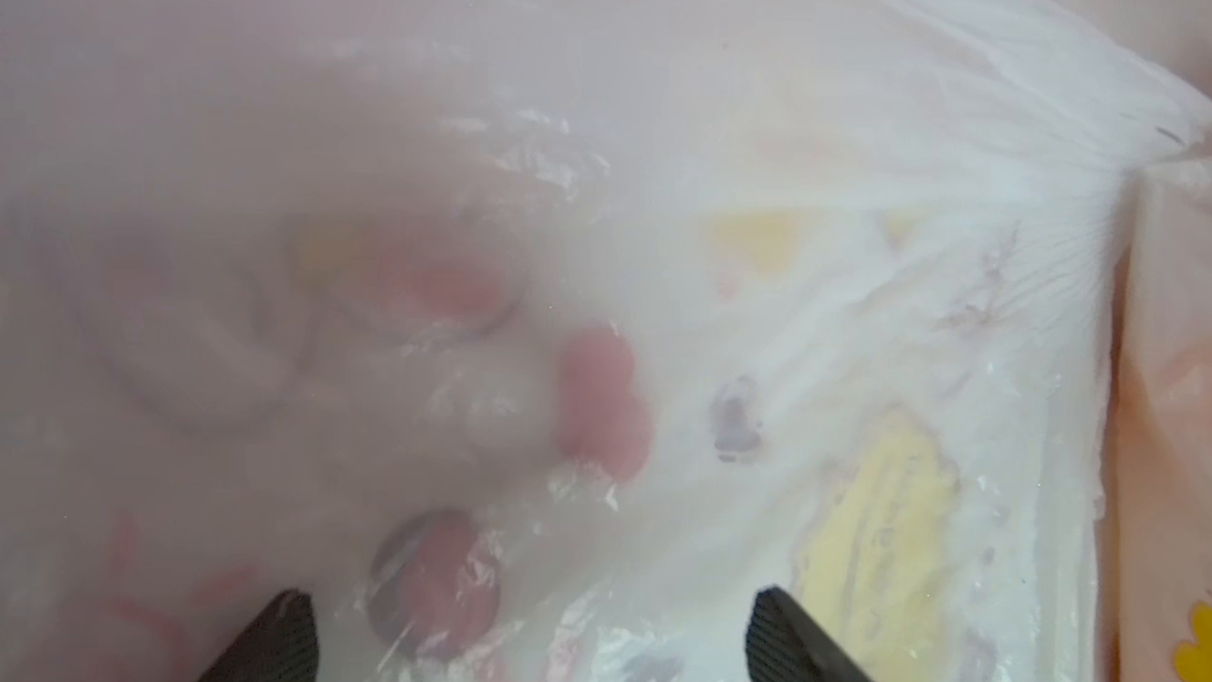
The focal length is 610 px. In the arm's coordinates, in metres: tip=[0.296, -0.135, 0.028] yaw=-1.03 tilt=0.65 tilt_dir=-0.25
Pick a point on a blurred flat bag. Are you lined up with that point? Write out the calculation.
Blurred flat bag: at (881, 314)
Going straight down, the gripper lands at: (481, 579)
Gap right in the image ≈ 0.109 m
Gap up in the image ≈ 0.041 m
Image right, in the arm's axes = (cos(yaw), sin(yaw)) = (cos(-1.03), sin(-1.03)) = (0.515, -0.857)
Image up, in the arm's axes = (-sin(yaw), cos(yaw)) = (0.857, 0.515)
Move = gap right × image right + gap up × image up = 0.109 × (0.515, -0.857) + 0.041 × (0.857, 0.515) = (0.091, -0.072) m
Target = tip + move = (0.296, -0.135) + (0.091, -0.072) = (0.387, -0.207) m
Length of the move = √(0.091² + (-0.072)²) = 0.116 m
Lined up (within 0.02 m)? 0.116 ≥ 0.02, so no
